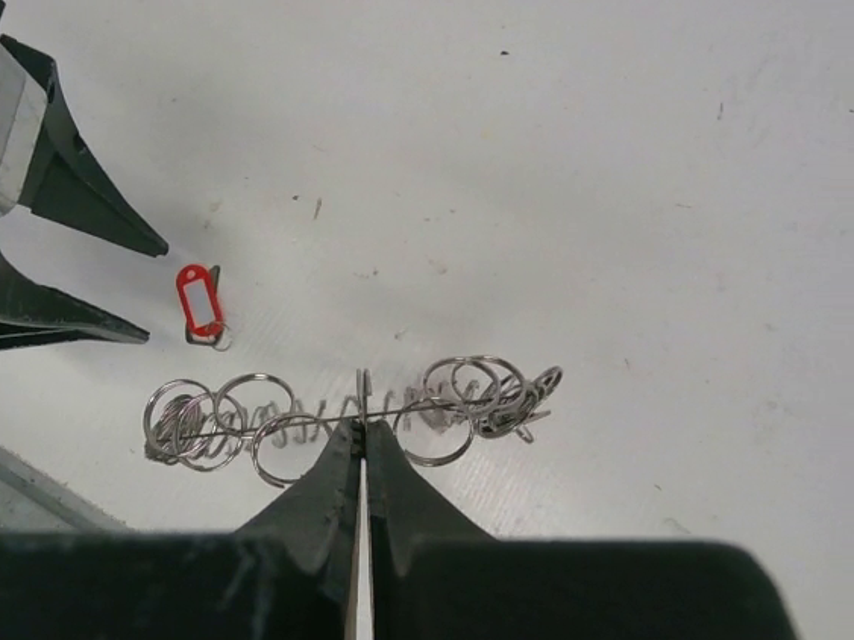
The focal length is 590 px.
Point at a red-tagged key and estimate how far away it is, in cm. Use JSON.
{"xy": [194, 281], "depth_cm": 37.8}
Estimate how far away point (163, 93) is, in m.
0.397
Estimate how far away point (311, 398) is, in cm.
36.5
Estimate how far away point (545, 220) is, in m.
0.371
